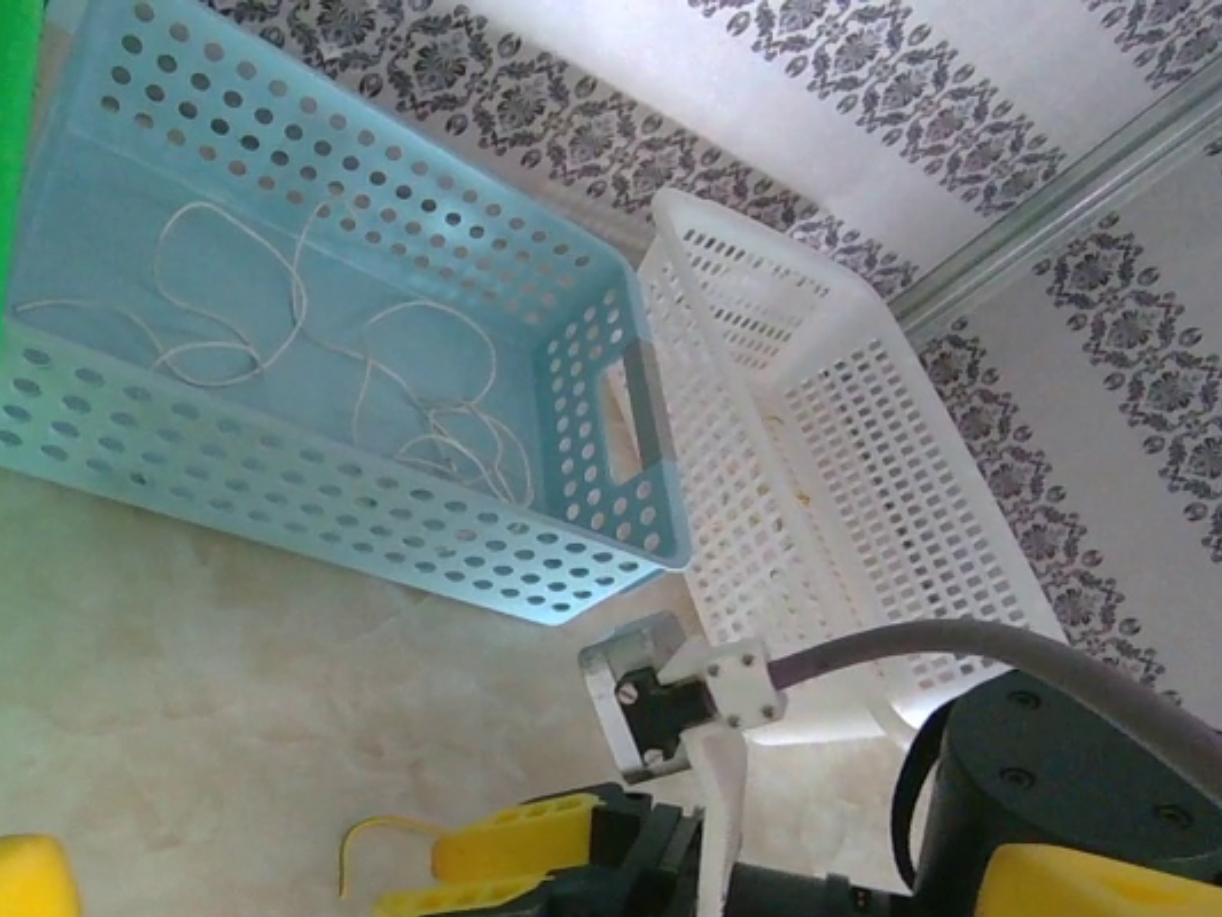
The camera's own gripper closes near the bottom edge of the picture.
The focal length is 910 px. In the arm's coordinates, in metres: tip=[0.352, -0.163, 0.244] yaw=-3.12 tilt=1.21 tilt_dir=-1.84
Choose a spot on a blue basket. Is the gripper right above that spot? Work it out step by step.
Blue basket: pixel (558, 578)
Where the gripper would land: below the image
Error right in the image ≈ 0.149 m
Error up in the image ≈ 0.208 m
Image right, in the arm's axes = (cos(yaw), sin(yaw)) = (cos(-3.12), sin(-3.12)) = (-1.000, -0.022)
Image up, in the arm's axes = (-sin(yaw), cos(yaw)) = (0.022, -1.000)
Move = error right * image right + error up * image up = 0.149 * (-1.000, -0.022) + 0.208 * (0.022, -1.000) = (-0.144, -0.211) m
Goal = tip + move = (0.352, -0.163) + (-0.144, -0.211) = (0.208, -0.374) m
Distance to move = sqrt((-0.144)^2 + (-0.211)^2) = 0.255 m
Lined up (within 0.02 m)? 0.255 >= 0.02, so no
